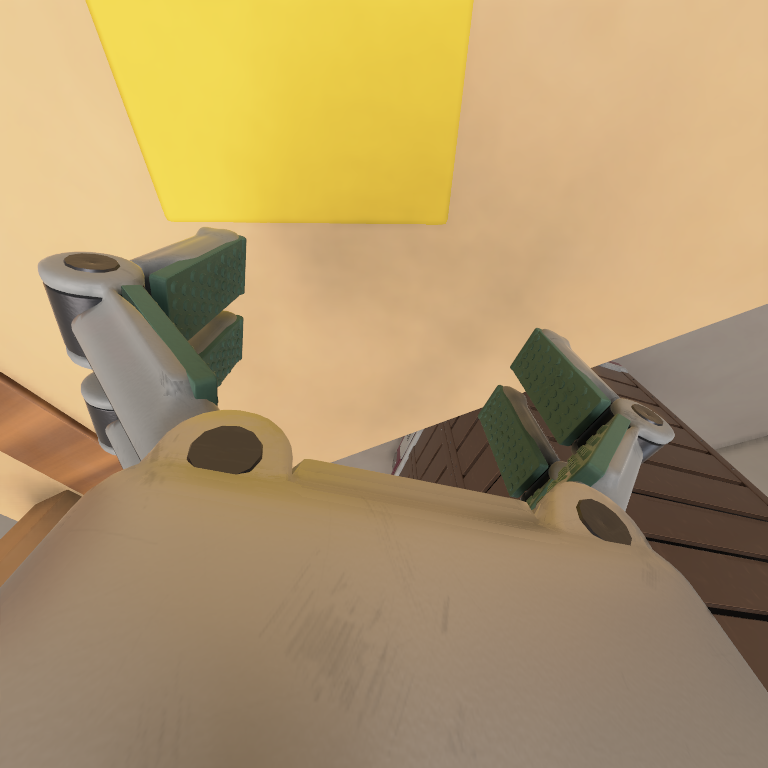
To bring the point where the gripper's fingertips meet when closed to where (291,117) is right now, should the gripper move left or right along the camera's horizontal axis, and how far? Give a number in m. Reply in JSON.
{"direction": "left", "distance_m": 0.038}

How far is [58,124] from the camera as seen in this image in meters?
0.129

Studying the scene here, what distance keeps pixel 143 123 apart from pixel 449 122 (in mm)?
127

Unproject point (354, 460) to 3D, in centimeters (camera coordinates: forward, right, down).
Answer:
(138.9, -13.3, 34.6)

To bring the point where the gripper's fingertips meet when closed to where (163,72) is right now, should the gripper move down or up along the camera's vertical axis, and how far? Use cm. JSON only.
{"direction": "up", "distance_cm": 10.3}

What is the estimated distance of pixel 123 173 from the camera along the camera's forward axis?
0.139 meters

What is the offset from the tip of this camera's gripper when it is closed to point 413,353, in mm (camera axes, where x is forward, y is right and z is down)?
(67, 19, -2)

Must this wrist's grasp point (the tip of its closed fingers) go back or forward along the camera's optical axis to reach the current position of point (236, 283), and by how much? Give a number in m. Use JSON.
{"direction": "back", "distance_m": 0.022}

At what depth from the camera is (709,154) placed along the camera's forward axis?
0.441ft

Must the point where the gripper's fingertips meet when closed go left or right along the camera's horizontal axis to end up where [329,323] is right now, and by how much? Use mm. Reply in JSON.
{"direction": "left", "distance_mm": 32}

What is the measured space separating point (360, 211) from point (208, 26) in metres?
0.079

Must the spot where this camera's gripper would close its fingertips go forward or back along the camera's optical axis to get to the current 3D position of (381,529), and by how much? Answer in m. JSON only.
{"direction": "back", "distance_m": 0.094}

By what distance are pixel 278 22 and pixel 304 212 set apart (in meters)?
0.060

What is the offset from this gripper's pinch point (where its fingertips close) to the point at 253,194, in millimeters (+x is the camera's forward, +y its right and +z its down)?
(14, -60, -71)

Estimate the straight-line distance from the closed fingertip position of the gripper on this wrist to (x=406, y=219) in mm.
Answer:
67

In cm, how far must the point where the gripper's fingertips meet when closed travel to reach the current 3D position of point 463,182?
8.4

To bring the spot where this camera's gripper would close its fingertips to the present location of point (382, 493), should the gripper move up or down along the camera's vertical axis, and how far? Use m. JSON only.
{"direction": "down", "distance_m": 0.033}

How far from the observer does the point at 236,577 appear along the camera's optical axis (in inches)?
1.05

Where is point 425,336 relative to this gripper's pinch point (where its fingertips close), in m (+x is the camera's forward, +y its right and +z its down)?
(0.059, 0.025, -0.012)

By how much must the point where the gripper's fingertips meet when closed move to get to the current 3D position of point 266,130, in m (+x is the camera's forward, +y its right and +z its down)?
(0.001, -0.049, -0.089)
